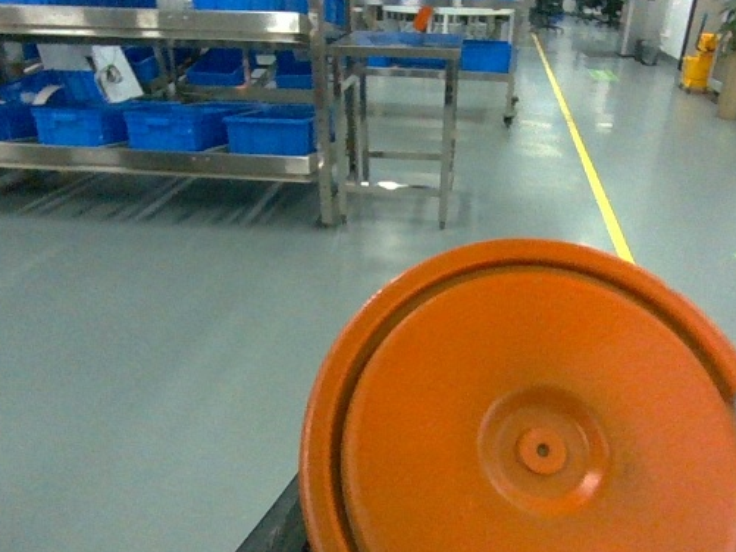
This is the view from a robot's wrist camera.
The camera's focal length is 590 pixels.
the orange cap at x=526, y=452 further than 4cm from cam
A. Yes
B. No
A. Yes
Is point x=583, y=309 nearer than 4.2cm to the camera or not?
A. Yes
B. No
B. No
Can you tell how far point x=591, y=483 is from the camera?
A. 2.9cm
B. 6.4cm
B. 6.4cm
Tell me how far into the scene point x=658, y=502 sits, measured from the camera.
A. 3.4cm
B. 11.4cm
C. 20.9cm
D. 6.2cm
D. 6.2cm
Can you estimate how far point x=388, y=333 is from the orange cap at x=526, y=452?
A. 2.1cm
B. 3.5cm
A. 2.1cm
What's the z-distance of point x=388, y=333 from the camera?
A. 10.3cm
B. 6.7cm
B. 6.7cm
